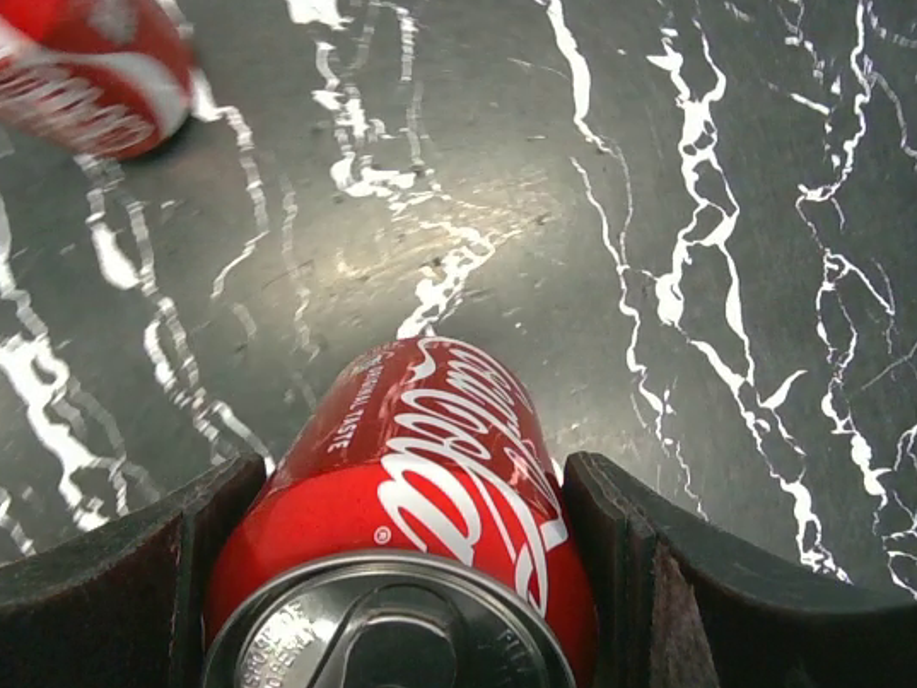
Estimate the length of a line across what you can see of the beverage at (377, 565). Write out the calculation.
Physical span ≈ 5.2 cm
Edge pixels: (217, 565), (579, 565)
Span in pixels = 579 - 217 = 362 px
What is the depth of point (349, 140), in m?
0.264
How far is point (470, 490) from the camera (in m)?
0.098
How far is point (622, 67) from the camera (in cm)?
26.6
